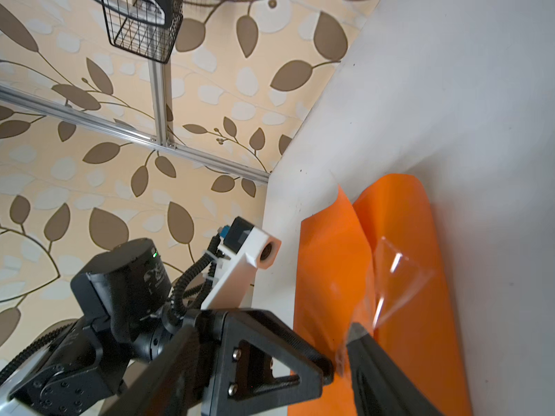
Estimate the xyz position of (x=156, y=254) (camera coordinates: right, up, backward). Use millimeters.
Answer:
(-122, -44, -235)

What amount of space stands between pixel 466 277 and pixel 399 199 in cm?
7.2

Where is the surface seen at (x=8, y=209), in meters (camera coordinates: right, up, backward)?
(-0.763, -0.003, -0.645)

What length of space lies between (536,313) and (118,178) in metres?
0.957

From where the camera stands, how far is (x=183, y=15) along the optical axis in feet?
1.604

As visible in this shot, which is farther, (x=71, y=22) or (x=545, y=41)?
(x=71, y=22)

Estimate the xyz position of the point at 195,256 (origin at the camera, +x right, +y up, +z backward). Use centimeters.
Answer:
(-27.6, -15.1, -78.4)

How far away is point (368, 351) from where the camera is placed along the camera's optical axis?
0.246ft

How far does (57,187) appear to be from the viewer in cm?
70.6

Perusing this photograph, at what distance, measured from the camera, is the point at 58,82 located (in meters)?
0.690

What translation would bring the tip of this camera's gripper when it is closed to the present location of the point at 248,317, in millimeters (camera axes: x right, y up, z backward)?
(-21, -36, -97)

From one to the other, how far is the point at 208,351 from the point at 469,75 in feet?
1.037

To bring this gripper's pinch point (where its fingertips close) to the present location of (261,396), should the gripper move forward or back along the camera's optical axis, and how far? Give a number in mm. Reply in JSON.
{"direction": "forward", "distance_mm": 77}

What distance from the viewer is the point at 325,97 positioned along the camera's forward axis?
0.543 m

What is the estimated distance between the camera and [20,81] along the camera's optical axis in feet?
2.306

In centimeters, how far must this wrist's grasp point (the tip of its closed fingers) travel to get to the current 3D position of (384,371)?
4.4

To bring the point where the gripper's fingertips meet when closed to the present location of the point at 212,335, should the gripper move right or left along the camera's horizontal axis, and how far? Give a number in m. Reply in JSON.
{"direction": "left", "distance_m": 0.048}

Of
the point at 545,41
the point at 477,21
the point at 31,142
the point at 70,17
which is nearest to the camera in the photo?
the point at 545,41

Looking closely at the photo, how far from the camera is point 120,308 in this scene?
20.2cm

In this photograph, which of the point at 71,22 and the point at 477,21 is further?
the point at 71,22

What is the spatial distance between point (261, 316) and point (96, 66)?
785 millimetres

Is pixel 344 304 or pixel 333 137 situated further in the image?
pixel 333 137

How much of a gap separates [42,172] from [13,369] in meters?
0.738

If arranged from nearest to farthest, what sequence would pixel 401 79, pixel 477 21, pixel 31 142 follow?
pixel 477 21
pixel 401 79
pixel 31 142

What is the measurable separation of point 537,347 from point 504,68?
188 millimetres

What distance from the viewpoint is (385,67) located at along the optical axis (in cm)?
34.1

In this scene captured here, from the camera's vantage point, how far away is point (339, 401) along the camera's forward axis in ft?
0.564
